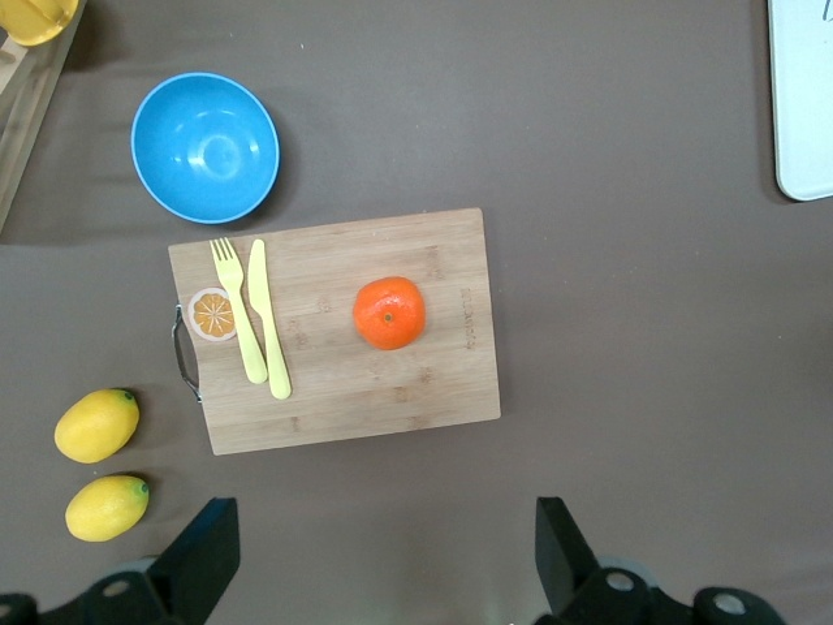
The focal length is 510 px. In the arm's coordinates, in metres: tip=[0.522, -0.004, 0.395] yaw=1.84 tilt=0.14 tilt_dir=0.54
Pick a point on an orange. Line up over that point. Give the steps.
Orange: at (388, 309)
Spot straight below the gripper: (395, 305)
Gap right in the picture ≈ -0.007 m
Gap up in the picture ≈ -0.003 m
Picture right, in the arm's axes = (cos(yaw), sin(yaw)) = (cos(1.84), sin(1.84)) = (-0.266, 0.964)
Picture up, in the arm's axes = (-sin(yaw), cos(yaw)) = (-0.964, -0.266)
Move = gap right · picture right + gap up · picture up = -0.007 · (-0.266, 0.964) + (-0.003) · (-0.964, -0.266) = (0.005, -0.006) m
Goal = tip + move = (0.522, -0.004) + (0.005, -0.006) = (0.527, -0.010) m
Length of the move = √(0.005² + (-0.006)²) = 0.008 m
Lined up before the move (within 0.02 m)? 0.008 < 0.02, so yes
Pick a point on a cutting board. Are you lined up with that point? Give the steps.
Cutting board: at (354, 389)
Spot straight below the gripper: (395, 305)
Gap right in the picture ≈ -0.049 m
Gap up in the picture ≈ -0.104 m
Picture right, in the arm's axes = (cos(yaw), sin(yaw)) = (cos(1.84), sin(1.84)) = (-0.266, 0.964)
Picture up, in the arm's axes = (-sin(yaw), cos(yaw)) = (-0.964, -0.266)
Move = gap right · picture right + gap up · picture up = -0.049 · (-0.266, 0.964) + (-0.104) · (-0.964, -0.266) = (0.113, -0.020) m
Goal = tip + move = (0.522, -0.004) + (0.113, -0.020) = (0.635, -0.024) m
Length of the move = √(0.113² + (-0.020)²) = 0.115 m
Lined up (within 0.02 m)? 0.115 ≥ 0.02, so no
